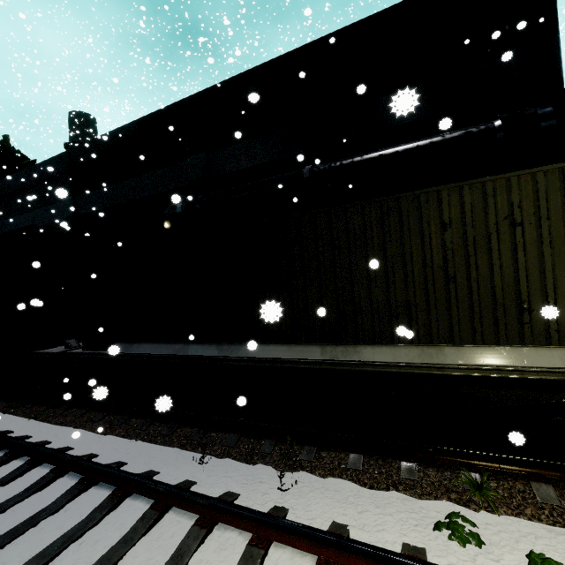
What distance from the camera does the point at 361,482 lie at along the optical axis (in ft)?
13.4

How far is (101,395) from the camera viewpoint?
3250 millimetres

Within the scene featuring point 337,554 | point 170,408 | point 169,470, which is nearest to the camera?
point 337,554

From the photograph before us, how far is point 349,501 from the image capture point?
12.2 feet

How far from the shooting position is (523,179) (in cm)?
386

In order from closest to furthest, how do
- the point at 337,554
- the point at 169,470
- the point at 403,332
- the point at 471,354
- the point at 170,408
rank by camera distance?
the point at 337,554, the point at 403,332, the point at 471,354, the point at 169,470, the point at 170,408

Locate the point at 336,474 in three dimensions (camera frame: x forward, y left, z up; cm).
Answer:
(429, -82, -292)

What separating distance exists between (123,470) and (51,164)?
18.1 meters

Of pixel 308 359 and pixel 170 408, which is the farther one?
pixel 170 408

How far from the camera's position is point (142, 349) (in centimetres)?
670

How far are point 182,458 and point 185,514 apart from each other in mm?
1447

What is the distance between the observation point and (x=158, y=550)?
3.20 m

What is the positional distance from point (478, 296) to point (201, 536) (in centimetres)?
469

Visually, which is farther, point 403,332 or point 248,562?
point 403,332

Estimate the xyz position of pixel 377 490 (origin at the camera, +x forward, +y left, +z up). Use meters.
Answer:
(3.93, -1.32, -2.89)

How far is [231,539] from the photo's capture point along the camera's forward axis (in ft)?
10.6

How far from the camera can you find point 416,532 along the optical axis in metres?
3.13

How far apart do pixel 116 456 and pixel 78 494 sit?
3.33 feet

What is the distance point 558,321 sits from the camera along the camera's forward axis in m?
3.74

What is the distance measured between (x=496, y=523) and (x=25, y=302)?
11.4 m

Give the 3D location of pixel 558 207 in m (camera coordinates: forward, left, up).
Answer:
(3.72, -3.64, 0.99)

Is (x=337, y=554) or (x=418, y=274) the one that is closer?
(x=337, y=554)

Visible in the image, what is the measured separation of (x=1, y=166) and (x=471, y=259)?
105 feet
